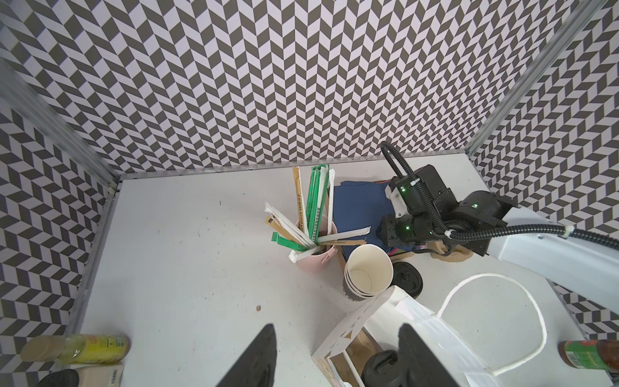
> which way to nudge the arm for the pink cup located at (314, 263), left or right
left
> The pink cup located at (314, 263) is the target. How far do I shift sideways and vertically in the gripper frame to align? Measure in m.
0.027 m to the left; 0.237 m down
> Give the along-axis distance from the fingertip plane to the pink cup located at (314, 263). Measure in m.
0.318 m
